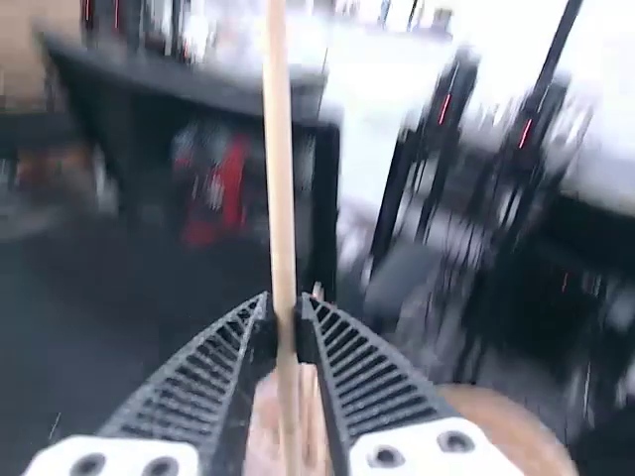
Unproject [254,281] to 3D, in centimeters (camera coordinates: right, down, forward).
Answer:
(-7.3, 6.2, 56.7)

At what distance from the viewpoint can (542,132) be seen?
1.29 metres

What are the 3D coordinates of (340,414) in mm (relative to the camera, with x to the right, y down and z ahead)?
(6, 35, 87)

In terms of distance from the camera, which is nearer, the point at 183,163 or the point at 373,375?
the point at 373,375

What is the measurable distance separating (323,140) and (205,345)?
0.36m

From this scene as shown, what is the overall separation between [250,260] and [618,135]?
5.104ft

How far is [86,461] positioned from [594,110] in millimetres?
1898

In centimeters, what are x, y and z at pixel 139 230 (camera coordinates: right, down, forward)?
(-23.8, -0.2, 62.3)

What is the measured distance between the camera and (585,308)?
4.524 feet

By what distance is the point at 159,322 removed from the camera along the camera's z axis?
47.9cm

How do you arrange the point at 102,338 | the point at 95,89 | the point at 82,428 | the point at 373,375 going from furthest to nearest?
1. the point at 95,89
2. the point at 102,338
3. the point at 82,428
4. the point at 373,375

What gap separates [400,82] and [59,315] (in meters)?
1.87

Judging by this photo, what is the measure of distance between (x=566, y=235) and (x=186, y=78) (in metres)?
1.24

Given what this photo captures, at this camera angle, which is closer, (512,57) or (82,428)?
(82,428)

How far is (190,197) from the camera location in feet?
1.99

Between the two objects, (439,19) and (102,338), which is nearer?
(102,338)

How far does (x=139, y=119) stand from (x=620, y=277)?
1334 mm

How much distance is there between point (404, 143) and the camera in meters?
1.25

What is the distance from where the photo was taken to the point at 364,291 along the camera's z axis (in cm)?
73.1

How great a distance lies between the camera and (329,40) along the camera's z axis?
6.981 ft

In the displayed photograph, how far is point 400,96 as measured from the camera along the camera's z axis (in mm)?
2055

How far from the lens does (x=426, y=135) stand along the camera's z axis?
1.24m

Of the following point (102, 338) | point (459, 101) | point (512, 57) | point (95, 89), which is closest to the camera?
point (102, 338)
